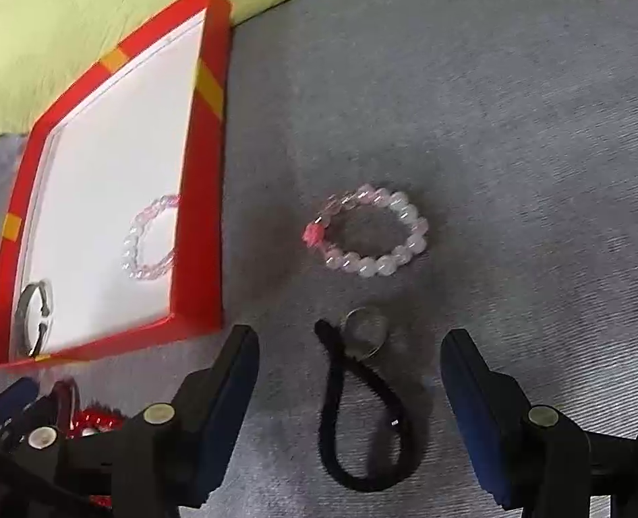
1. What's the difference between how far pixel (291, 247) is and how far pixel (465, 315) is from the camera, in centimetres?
4.2 cm
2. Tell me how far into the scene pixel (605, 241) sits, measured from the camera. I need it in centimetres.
12.7 cm
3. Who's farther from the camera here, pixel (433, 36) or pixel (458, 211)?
pixel (433, 36)
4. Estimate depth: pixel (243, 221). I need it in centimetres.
20.3 cm
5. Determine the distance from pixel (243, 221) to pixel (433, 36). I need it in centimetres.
14.3 cm
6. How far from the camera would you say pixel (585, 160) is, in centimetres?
14.0 cm
